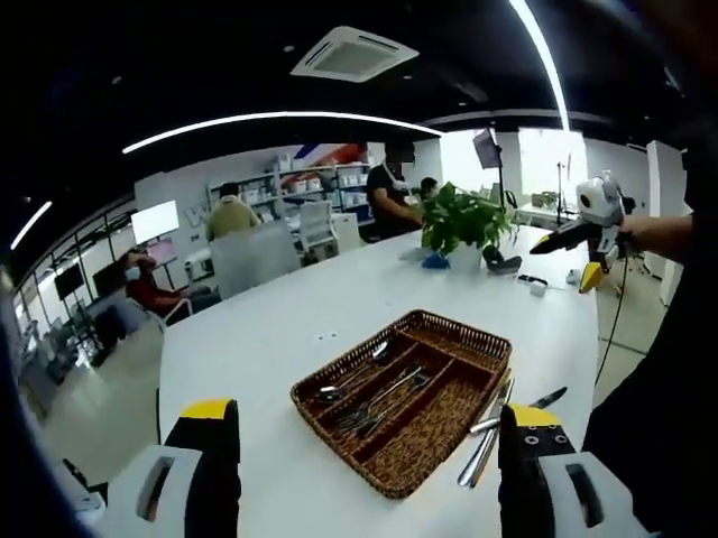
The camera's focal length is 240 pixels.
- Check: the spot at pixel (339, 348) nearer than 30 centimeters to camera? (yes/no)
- No
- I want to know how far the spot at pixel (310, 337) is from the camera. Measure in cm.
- 59.2 centimeters
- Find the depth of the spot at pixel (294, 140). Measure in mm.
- 4316 millimeters
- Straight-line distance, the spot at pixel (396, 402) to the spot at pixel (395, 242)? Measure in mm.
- 1110 millimeters
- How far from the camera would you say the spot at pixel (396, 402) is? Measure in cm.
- 37.4 centimeters
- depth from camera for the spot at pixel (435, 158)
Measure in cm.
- 527.4 centimeters
